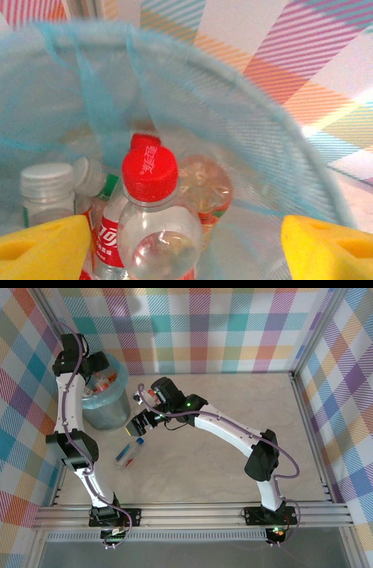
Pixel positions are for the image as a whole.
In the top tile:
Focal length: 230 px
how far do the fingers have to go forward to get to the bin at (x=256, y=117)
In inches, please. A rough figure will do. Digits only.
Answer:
3
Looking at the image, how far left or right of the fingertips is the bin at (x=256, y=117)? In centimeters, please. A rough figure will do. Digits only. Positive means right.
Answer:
5
